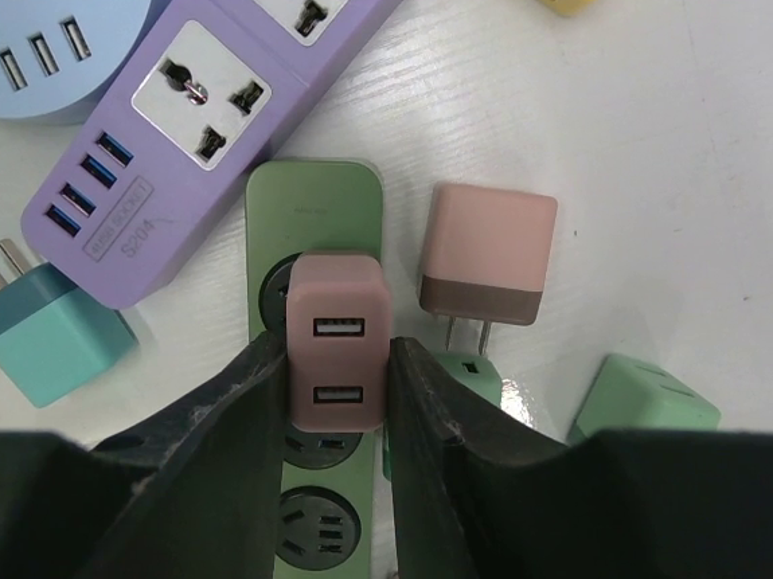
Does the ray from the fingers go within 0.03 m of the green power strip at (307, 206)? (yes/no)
Yes.
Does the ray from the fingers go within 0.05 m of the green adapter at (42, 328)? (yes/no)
No.
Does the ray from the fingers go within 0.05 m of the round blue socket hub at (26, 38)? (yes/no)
No.
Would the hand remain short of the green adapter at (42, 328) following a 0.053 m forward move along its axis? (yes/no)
No.
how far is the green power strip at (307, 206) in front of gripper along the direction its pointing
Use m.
Approximately 0.046 m.
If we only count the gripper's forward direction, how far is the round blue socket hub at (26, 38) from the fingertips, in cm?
Approximately 8.1 cm.
